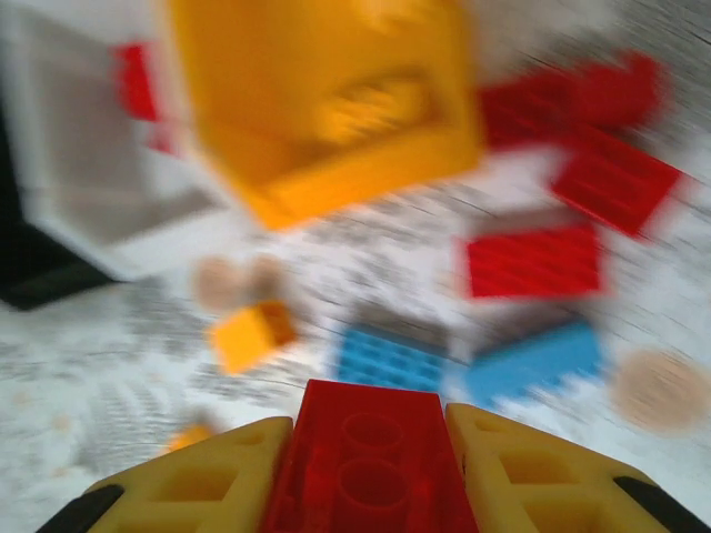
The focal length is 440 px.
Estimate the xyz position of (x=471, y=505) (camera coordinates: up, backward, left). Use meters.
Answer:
(-0.034, -0.062, -0.016)

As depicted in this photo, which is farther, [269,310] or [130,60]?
[130,60]

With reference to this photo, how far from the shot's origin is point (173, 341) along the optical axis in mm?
317

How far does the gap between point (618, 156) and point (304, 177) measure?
0.460ft

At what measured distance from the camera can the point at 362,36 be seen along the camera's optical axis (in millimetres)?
244

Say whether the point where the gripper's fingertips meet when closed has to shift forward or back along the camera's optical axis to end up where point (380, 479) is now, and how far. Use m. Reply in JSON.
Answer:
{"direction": "back", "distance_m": 0.020}

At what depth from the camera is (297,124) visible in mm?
261

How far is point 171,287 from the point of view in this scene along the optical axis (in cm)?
31.5

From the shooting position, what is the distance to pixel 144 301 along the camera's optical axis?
326 millimetres

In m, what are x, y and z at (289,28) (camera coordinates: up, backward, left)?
(0.144, -0.261, 0.042)

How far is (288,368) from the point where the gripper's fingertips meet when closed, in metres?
0.19

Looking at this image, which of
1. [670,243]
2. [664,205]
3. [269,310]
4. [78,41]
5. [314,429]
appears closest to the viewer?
[314,429]

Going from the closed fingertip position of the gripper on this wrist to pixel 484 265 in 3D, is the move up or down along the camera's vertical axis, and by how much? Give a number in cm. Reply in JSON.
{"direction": "up", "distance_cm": 3.6}

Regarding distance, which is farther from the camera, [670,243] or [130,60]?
[130,60]

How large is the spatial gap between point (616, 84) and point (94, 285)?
32.5 centimetres

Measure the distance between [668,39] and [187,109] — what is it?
0.722 feet

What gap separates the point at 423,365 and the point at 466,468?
157 millimetres

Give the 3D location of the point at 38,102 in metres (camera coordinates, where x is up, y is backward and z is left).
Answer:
(0.097, -0.253, 0.189)

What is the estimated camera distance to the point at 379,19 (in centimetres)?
23.6

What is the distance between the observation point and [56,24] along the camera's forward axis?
27.0cm

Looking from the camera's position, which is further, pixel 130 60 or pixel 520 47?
pixel 130 60

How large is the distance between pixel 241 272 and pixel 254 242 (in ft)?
0.07

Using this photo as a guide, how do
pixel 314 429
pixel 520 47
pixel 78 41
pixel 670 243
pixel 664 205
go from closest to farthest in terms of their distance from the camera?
pixel 314 429 → pixel 664 205 → pixel 670 243 → pixel 520 47 → pixel 78 41

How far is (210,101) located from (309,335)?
0.474 ft

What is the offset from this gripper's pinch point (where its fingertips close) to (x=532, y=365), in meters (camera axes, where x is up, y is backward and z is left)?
(-0.008, -0.098, -0.076)

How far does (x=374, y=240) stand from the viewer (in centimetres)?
25.2

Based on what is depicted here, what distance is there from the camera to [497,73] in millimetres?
221
